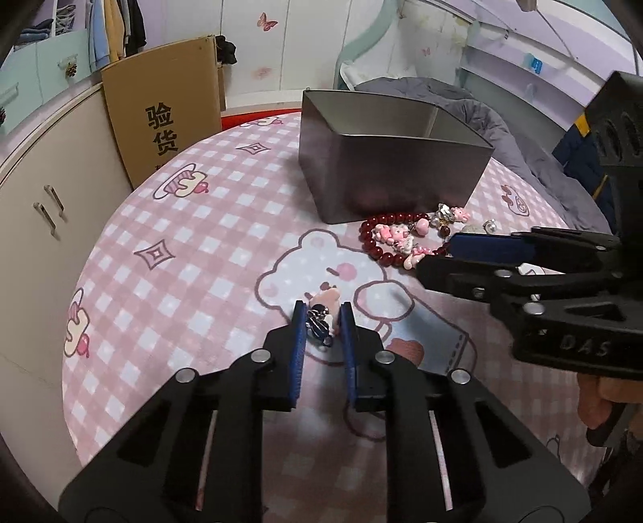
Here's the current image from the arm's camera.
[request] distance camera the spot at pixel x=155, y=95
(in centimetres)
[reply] Around 61.0 centimetres.
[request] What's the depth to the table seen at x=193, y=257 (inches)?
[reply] Around 5.6 inches.
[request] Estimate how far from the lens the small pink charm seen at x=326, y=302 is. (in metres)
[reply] Around 0.132 metres.
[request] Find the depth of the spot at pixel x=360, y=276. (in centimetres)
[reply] Around 14.8 centimetres.
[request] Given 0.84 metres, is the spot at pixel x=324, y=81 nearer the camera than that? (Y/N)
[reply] N.
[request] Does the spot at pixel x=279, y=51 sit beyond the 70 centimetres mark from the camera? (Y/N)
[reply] Y.
